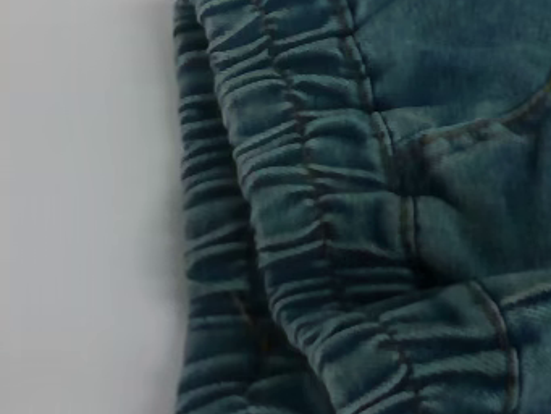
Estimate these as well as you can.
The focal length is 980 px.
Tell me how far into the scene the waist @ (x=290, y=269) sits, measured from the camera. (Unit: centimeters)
24.2cm
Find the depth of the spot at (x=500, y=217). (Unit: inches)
10.0in
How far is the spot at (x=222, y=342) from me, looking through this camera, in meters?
0.246m
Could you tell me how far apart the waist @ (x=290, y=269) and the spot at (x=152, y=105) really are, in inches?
2.6in
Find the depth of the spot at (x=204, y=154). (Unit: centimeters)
26.3cm
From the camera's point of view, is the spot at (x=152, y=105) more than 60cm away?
No
